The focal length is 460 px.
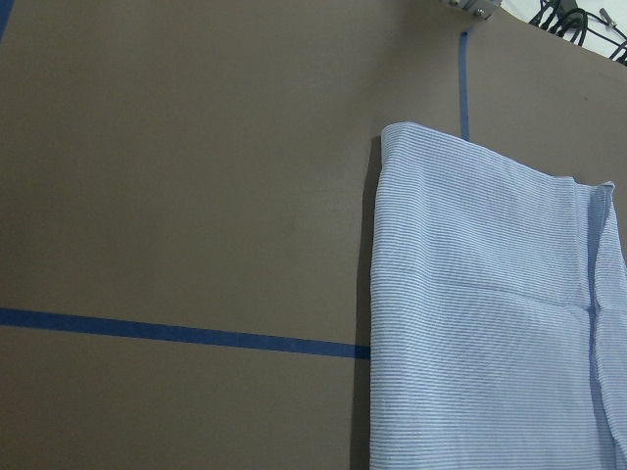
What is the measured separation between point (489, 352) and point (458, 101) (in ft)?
0.810

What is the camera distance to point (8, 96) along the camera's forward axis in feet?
0.985

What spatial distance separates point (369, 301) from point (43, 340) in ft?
0.745

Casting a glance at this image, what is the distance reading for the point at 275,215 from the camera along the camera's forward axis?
351mm

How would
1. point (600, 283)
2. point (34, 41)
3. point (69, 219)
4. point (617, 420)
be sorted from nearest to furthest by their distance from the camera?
point (69, 219) < point (34, 41) < point (617, 420) < point (600, 283)

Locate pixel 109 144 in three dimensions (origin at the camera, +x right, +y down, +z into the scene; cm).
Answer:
(-14.2, -6.5, 31.7)

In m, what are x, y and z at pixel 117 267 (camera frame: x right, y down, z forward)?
(-0.129, 0.020, 0.298)

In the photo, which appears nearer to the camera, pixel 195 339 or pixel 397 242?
pixel 195 339

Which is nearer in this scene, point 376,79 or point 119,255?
point 119,255

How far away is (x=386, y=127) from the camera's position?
404 mm

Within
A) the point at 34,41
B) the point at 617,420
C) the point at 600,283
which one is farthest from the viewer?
the point at 600,283

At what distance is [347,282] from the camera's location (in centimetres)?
36.1

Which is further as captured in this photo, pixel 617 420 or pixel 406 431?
pixel 617 420

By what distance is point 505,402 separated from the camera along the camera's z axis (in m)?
0.380

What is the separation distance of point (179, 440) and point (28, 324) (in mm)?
115

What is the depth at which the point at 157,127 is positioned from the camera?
333mm

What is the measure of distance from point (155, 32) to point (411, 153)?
23.3 cm

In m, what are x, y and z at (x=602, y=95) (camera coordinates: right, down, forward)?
(0.355, -0.176, 0.560)

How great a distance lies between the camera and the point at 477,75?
0.482 metres

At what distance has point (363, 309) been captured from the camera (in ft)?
1.186

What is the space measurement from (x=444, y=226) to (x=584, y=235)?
0.586ft

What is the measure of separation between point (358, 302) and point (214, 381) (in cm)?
12.5

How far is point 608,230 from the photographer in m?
0.488
